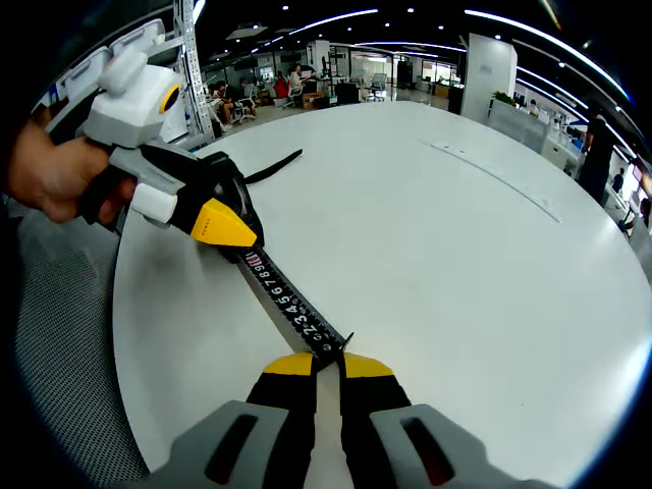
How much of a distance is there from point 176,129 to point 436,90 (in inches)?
234.83

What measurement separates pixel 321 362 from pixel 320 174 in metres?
0.236

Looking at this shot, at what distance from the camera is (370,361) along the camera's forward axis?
0.301ft

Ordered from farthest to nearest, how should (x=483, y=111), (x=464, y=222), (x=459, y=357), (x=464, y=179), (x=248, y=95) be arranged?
(x=248, y=95)
(x=483, y=111)
(x=464, y=179)
(x=464, y=222)
(x=459, y=357)

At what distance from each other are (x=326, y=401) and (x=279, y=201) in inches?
8.25

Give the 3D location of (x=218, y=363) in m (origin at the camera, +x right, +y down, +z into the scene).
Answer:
(-0.077, 0.077, 0.123)

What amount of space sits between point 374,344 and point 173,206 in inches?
6.43

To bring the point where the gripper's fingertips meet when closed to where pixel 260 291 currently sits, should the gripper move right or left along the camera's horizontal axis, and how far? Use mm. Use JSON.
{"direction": "left", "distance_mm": 58}

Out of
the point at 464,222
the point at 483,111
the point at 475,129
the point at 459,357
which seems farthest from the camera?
the point at 483,111

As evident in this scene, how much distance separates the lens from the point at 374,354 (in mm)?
125

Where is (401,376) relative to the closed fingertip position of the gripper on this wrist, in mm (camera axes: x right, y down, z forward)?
(41, 15, -12)

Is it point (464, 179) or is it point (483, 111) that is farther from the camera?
point (483, 111)

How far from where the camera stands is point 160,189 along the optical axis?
0.348ft

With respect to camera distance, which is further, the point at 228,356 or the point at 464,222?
the point at 464,222

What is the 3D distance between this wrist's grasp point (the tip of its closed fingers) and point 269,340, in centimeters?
4.6

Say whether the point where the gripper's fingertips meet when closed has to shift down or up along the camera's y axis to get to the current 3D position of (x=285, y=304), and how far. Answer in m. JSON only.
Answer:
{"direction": "up", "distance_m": 0.028}

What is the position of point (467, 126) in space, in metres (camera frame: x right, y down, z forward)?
(0.467, -0.429, 0.525)

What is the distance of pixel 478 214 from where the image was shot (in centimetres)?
21.2

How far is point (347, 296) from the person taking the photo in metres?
0.155

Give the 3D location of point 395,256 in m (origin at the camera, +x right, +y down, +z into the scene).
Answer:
(0.057, 0.002, 0.177)

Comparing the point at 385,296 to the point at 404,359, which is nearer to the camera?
the point at 404,359

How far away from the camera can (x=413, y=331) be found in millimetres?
133

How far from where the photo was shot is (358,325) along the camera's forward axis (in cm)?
14.0

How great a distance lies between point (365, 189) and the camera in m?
0.247

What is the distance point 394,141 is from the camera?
1.204 feet

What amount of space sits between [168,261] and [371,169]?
283mm

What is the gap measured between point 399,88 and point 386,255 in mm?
6507
